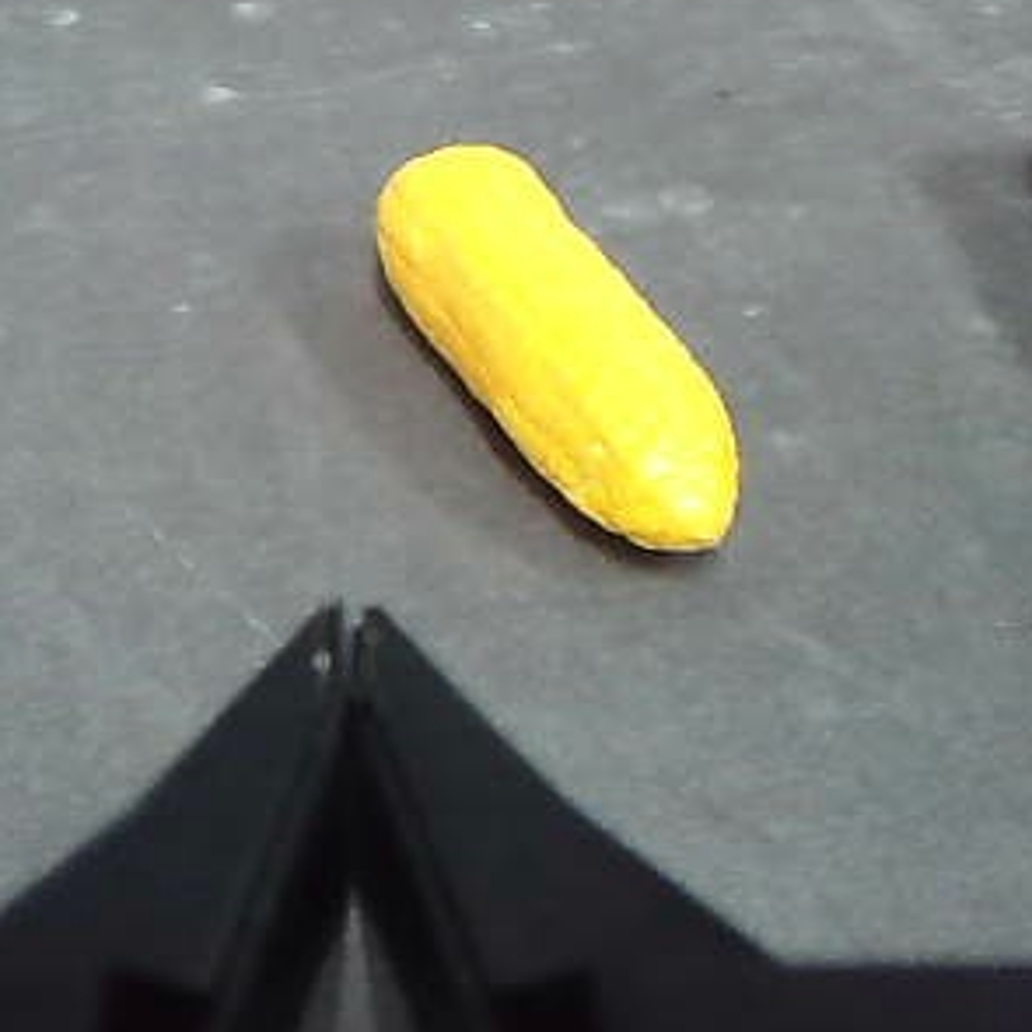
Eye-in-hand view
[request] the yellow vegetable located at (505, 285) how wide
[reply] 4.0 centimetres
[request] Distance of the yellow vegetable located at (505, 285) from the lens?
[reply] 33.7 centimetres
